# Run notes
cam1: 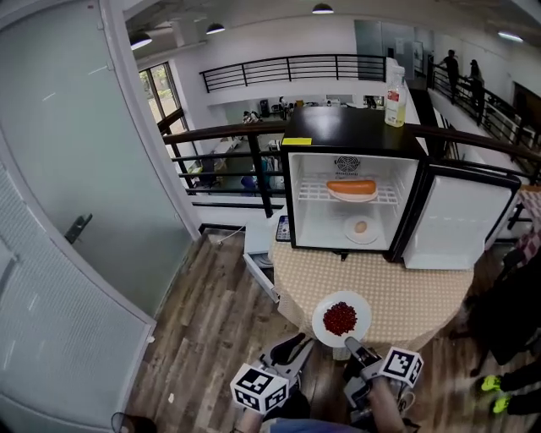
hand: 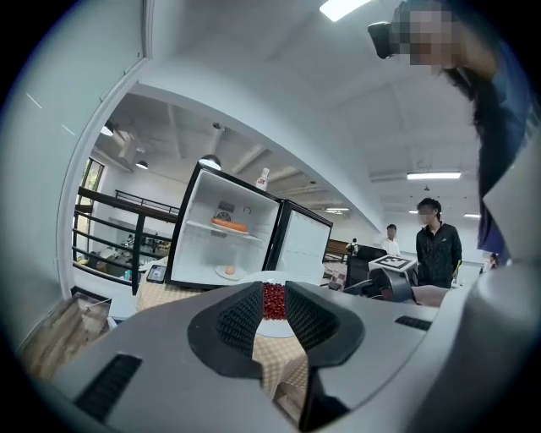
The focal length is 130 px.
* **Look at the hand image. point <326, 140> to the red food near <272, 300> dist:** 107.3 in.
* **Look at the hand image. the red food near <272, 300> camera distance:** 7.1 in.
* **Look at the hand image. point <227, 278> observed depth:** 20.8 in.
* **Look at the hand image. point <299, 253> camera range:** 25.6 in.
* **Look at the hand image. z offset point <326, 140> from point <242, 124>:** 32.8 in.
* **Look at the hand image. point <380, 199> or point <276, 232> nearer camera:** Point <276, 232>.
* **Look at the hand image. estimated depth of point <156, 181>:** 147.6 in.
